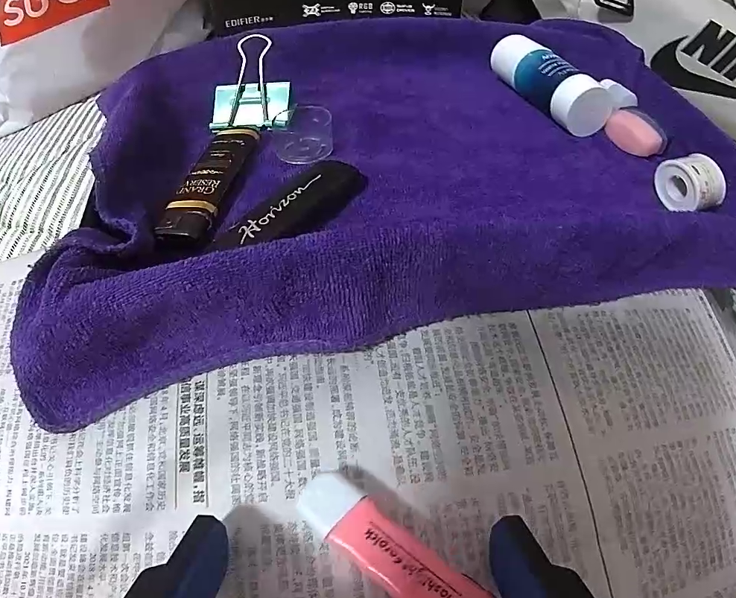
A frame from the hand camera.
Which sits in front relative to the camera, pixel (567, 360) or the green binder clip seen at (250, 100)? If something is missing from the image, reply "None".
The nearer one is pixel (567, 360).
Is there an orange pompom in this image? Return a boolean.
False
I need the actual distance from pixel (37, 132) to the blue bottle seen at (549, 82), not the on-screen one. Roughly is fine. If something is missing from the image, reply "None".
~0.36 m
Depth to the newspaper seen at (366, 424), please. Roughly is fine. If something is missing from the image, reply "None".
It's about 0.13 m away.
